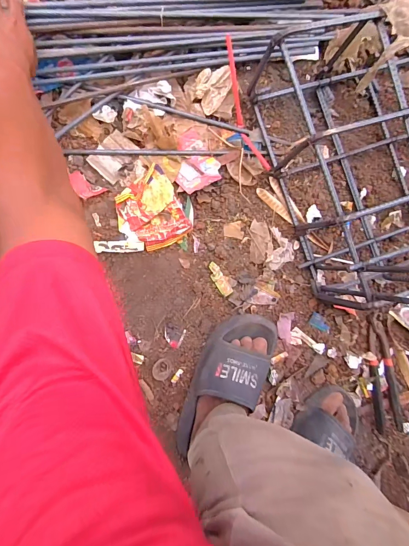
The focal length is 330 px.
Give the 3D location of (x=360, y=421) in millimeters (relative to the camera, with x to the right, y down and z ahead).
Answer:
(307, 292, 644)

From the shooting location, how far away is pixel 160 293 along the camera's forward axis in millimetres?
575

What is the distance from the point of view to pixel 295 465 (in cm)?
21.3

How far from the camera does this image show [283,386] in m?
0.601

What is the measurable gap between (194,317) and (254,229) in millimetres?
189

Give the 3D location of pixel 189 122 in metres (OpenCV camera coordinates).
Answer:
(-0.027, -0.263, 0.572)

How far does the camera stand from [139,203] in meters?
0.529

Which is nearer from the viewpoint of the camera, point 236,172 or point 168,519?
point 168,519

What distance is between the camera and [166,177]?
0.530 m

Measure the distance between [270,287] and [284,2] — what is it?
19.55 inches

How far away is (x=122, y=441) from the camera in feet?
0.535

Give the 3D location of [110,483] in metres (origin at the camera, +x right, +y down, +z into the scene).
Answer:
(-0.041, 0.093, 0.145)

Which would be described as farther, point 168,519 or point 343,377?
point 343,377

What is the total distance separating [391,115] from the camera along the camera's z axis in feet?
1.448

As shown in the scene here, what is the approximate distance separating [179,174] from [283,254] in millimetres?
230

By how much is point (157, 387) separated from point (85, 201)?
0.339 m

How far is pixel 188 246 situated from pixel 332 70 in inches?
15.94

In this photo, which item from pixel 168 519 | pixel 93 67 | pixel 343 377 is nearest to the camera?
pixel 168 519

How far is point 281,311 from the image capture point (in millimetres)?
596

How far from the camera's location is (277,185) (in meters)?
0.590

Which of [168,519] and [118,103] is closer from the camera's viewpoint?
[168,519]

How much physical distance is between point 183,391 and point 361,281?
390mm

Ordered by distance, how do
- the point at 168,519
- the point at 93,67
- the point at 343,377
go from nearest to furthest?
the point at 168,519, the point at 93,67, the point at 343,377
